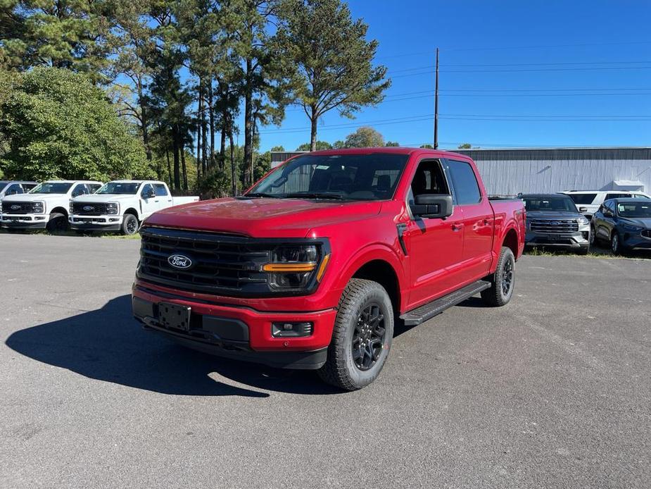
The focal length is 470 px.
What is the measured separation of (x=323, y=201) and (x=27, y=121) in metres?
25.0

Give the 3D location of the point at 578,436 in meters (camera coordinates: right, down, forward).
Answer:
(1.65, 1.25, 3.06)

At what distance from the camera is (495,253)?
6.12 m

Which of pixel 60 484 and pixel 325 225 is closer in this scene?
pixel 60 484

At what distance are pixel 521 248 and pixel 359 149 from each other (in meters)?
3.72

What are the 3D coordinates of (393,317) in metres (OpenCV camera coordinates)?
(0.58, 0.62, 4.03)

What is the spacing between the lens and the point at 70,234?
1703 centimetres

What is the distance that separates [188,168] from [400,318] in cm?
7050

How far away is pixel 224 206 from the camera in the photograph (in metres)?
4.03

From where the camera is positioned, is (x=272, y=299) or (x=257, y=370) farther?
(x=257, y=370)

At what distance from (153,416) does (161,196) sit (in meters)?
15.9

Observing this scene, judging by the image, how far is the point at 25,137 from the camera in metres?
23.5

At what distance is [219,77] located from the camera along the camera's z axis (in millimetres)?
37188

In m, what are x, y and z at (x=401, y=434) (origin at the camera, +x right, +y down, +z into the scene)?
(0.50, 1.24, 3.07)

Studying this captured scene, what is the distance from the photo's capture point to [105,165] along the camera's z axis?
2559 cm

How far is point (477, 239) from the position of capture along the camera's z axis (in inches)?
216

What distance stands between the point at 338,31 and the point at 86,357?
102 ft

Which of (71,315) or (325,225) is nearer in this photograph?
(325,225)

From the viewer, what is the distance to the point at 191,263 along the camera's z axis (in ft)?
11.3

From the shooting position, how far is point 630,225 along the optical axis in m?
12.1

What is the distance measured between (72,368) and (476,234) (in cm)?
435

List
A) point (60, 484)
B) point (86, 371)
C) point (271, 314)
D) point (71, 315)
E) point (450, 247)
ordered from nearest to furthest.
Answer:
point (60, 484)
point (271, 314)
point (86, 371)
point (450, 247)
point (71, 315)

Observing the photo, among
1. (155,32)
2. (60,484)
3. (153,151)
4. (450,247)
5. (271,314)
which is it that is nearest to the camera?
(60,484)
